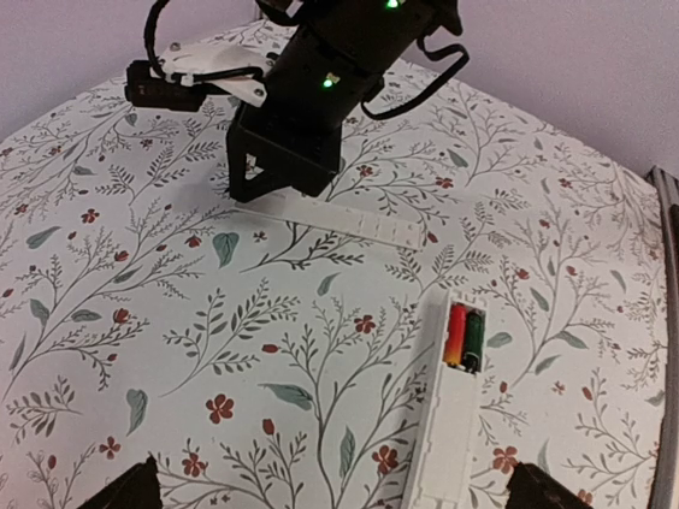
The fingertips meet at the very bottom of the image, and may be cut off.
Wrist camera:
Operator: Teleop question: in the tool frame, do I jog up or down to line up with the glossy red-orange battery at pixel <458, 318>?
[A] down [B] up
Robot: [A] down
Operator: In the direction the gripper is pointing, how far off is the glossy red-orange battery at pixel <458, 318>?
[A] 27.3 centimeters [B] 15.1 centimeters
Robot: [B] 15.1 centimeters
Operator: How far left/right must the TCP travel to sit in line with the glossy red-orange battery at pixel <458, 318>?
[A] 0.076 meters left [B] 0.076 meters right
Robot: [B] 0.076 meters right
